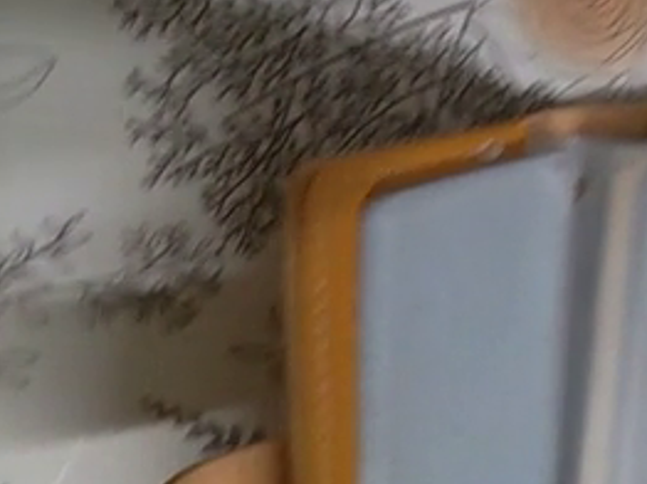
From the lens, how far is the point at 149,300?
15.5cm

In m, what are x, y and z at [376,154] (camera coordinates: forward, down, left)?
(0.133, -0.012, -0.008)

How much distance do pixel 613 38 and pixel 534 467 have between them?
8.4 centimetres

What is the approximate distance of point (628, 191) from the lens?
0.18 meters

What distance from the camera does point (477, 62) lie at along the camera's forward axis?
0.17 meters

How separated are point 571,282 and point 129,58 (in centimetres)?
9.1

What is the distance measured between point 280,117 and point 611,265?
0.07 meters

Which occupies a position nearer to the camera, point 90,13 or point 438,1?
point 90,13

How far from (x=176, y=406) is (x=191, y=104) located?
4.9 centimetres

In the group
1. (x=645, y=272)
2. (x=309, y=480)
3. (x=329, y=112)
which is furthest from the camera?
(x=645, y=272)

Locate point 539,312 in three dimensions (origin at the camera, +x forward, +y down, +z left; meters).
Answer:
(0.171, 0.013, -0.039)

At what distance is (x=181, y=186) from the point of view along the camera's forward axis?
153 millimetres

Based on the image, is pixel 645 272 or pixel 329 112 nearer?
pixel 329 112

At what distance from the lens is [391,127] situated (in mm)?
166

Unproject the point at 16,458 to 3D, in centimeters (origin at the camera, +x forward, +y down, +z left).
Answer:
(15.2, 3.3, 4.7)

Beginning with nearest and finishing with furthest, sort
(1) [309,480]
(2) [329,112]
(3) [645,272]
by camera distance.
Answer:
(1) [309,480]
(2) [329,112]
(3) [645,272]

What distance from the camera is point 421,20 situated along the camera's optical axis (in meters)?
0.16

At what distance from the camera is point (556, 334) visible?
0.18 meters

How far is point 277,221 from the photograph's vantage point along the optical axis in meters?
0.16

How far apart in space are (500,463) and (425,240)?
51mm

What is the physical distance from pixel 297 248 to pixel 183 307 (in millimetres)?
40

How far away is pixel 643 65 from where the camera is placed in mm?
188

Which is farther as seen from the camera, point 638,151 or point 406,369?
point 638,151
